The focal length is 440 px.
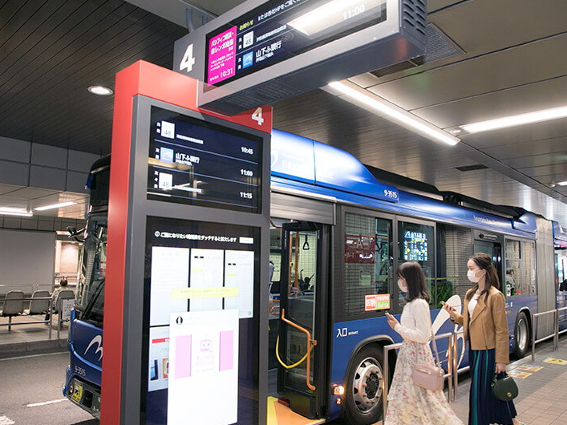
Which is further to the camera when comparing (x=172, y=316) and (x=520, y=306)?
(x=520, y=306)

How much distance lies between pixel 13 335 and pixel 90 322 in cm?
779

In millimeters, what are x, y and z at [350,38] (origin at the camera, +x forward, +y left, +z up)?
(2188, -328, 860)

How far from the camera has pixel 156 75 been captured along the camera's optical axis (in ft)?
8.55

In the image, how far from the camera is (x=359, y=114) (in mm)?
5975

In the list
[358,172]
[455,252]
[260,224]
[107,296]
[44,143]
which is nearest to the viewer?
[107,296]

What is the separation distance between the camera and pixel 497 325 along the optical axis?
4.57 m

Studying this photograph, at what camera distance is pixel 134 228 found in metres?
2.45

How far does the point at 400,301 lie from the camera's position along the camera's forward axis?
601cm

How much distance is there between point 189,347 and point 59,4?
3221mm

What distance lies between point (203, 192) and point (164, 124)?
1.56 feet

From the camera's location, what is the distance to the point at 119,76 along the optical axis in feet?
9.00

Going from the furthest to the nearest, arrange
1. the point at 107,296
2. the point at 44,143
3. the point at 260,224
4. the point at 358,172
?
the point at 44,143 → the point at 358,172 → the point at 260,224 → the point at 107,296

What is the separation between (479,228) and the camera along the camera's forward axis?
8.46 metres

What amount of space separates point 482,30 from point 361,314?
10.7 feet

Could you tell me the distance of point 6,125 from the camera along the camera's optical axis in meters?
7.92

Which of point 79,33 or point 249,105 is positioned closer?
point 249,105

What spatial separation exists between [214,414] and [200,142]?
174 cm

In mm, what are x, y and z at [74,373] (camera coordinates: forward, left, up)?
(4706, 2237, -1718)

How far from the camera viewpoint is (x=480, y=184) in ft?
33.6

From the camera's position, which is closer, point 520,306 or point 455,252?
point 455,252

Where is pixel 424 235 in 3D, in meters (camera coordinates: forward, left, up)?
(6.65, -2.12, -0.34)

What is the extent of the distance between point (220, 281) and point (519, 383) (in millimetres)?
6686
